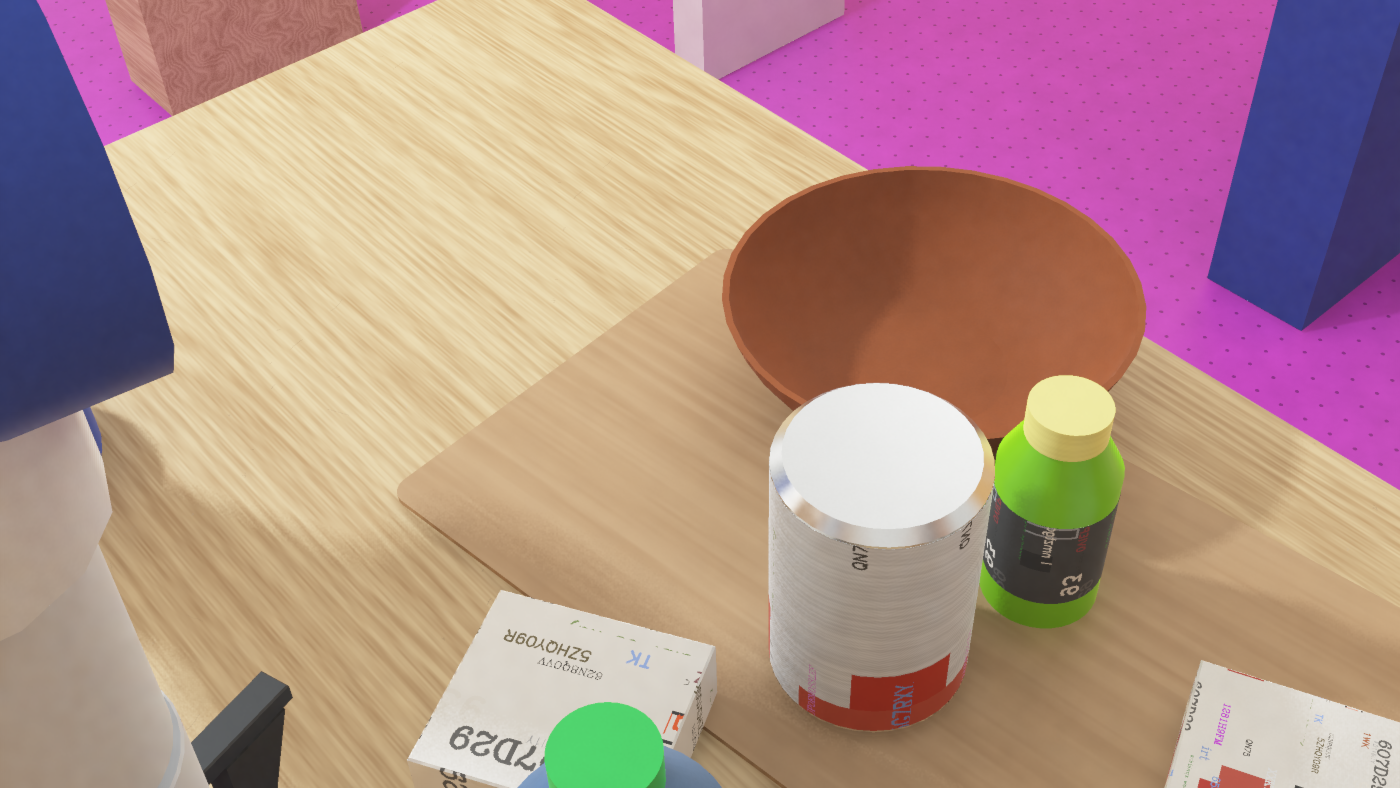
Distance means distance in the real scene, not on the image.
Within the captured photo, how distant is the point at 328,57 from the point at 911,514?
54.8 cm

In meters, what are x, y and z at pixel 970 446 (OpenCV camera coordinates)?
(0.089, 0.017, 0.520)

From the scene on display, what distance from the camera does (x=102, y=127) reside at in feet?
8.26

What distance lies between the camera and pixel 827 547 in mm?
504

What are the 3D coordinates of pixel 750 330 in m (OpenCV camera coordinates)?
(0.022, -0.027, 0.684)

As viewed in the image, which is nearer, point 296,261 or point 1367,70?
point 296,261

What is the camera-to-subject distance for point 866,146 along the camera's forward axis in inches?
95.35

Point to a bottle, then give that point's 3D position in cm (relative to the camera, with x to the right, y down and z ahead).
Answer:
(1053, 505), at (12.4, 3.9, 55.6)

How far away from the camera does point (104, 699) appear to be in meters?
0.31

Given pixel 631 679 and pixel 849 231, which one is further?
pixel 849 231

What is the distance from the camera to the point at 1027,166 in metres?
2.37

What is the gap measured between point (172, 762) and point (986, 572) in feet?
1.13

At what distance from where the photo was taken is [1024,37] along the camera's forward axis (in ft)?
8.63

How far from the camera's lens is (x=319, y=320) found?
0.75 m

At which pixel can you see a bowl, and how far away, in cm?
[932, 291], 73.5 cm

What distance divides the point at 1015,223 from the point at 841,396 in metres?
0.23

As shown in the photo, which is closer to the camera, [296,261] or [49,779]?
[49,779]

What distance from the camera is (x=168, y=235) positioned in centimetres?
79.6

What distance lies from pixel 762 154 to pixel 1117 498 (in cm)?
33.2
